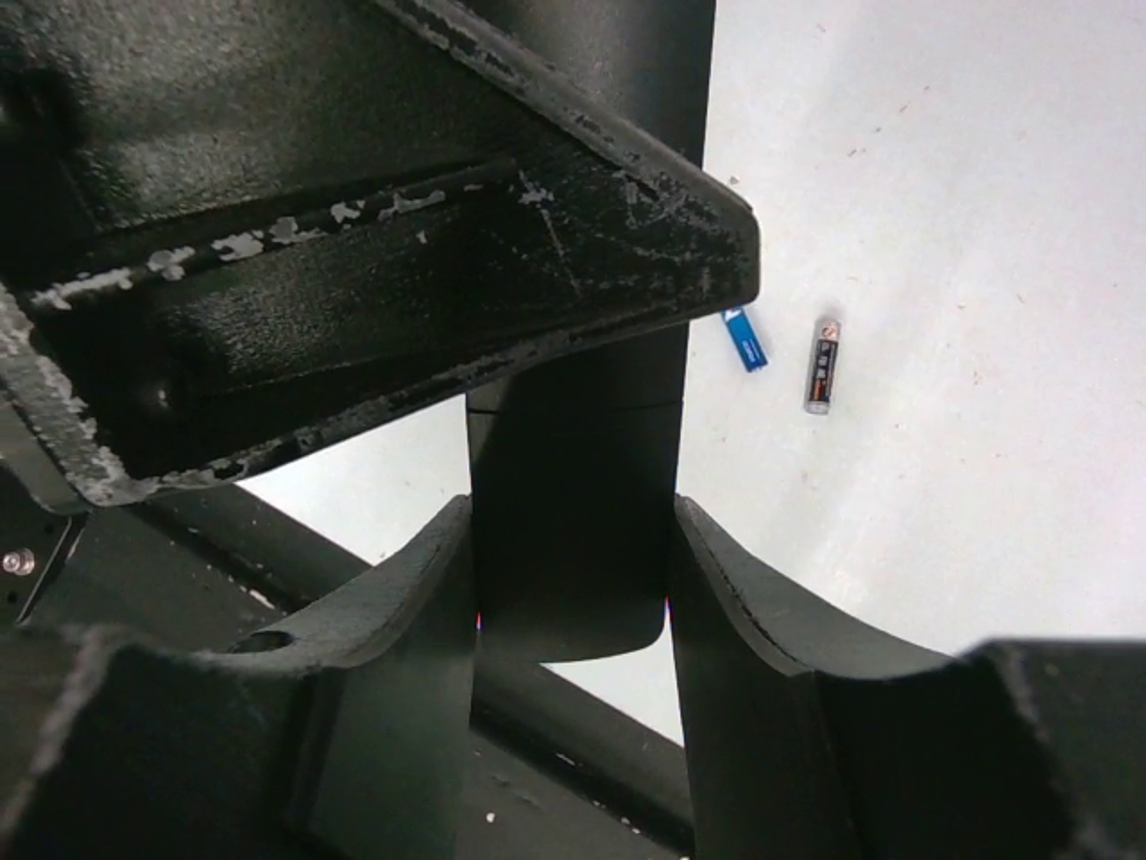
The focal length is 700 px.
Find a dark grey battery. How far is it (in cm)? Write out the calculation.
Pixel: (826, 344)
Endpoints: (817, 414), (829, 320)
Size in the image = sqrt((829 - 817)^2 + (414 - 320)^2) = 95 px
Actual size: about 4.3 cm
Distance = focal length * actual size / size in the image = 700 * 4.3 / 95 = 31.7 cm
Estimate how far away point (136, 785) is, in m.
0.04
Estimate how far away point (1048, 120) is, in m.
0.32
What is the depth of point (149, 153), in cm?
7.4
